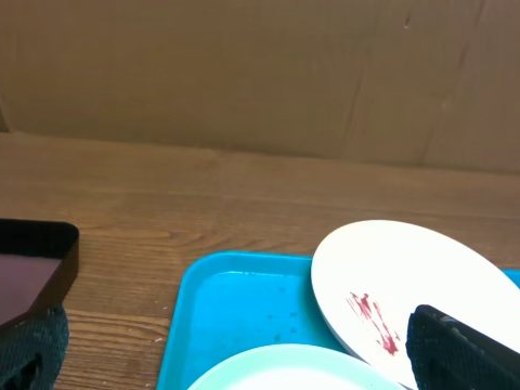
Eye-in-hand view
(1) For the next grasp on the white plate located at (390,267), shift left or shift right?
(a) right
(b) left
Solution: (a)
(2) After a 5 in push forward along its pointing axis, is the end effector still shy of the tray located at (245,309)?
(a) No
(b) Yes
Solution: (b)
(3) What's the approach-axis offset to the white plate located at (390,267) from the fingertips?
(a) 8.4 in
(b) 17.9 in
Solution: (a)
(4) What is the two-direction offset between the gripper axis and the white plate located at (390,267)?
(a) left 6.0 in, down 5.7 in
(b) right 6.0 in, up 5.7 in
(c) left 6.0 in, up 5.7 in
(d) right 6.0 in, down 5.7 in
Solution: (d)
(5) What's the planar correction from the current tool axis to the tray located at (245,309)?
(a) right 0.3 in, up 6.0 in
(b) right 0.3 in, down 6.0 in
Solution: (b)
